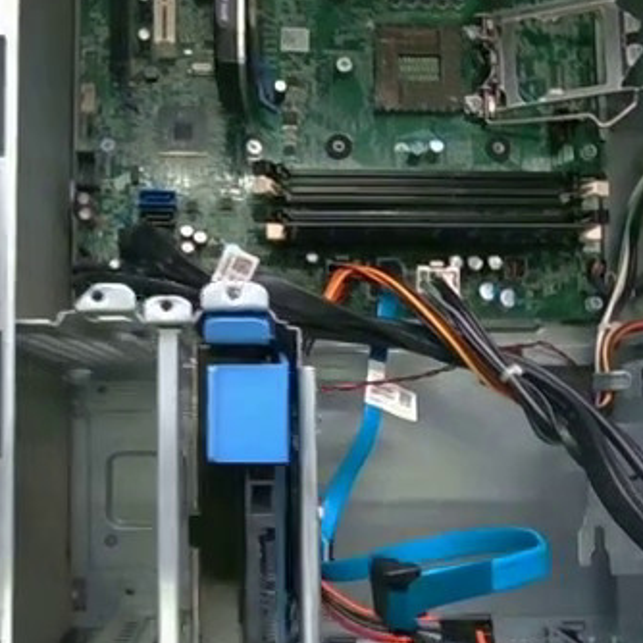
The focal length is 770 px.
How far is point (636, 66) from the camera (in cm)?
33.7
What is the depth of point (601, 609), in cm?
36.3
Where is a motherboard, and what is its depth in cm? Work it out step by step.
Location: (320, 89)
Edge pixels: (77, 109), (609, 120)
Span in the image = √((609 - 77)² + (120 - 109)²) = 532 px
Real span ≈ 24.2 cm
Distance from the camera = focal length × real span / span in the image = 770 × 24.2 / 532 = 35.0 cm
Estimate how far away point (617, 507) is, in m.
0.25
